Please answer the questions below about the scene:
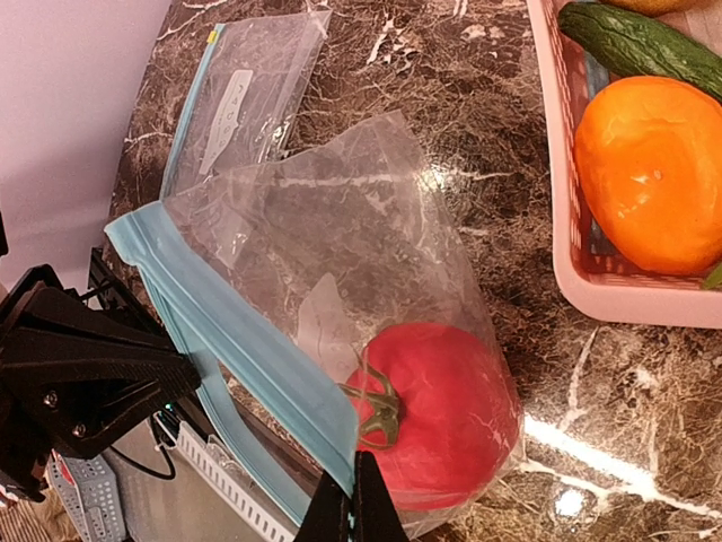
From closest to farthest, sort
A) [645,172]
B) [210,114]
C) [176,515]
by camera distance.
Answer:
1. [645,172]
2. [210,114]
3. [176,515]

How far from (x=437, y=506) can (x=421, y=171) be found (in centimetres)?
18.2

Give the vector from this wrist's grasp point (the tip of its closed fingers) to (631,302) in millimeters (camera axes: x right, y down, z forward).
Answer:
(86, -43, 4)

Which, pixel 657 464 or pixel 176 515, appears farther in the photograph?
pixel 176 515

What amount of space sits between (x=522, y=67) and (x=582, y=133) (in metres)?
0.09

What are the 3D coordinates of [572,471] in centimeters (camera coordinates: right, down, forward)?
(12.4, 11.2, 17.2)

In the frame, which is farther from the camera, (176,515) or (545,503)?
(176,515)

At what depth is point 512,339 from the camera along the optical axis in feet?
0.65

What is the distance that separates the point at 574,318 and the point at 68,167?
2.120 ft

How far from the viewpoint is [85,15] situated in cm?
39.1

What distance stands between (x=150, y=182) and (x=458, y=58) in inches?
15.09

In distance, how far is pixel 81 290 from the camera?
22.08 inches

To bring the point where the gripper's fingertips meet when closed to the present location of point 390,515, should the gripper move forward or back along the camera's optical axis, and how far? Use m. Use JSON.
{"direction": "back", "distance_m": 0.030}

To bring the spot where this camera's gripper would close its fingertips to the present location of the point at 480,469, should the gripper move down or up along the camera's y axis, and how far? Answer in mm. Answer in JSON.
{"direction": "down", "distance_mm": 21}

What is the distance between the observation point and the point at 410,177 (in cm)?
23.1

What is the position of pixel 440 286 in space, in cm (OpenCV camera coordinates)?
(5.2, 0.8, 22.0)

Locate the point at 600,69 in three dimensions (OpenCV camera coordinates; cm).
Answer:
(13.5, -10.9, 15.8)

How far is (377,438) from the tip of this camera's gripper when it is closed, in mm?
40

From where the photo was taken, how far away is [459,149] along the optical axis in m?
0.21

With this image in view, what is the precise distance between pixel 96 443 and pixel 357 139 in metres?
0.23

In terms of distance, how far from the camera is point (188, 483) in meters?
0.38

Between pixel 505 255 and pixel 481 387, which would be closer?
pixel 481 387

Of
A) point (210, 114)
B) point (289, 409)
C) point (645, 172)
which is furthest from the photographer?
point (210, 114)

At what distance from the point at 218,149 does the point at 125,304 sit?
0.841ft

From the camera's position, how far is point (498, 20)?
19.5cm

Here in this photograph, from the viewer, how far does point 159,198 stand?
395 mm

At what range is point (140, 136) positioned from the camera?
1.497 feet
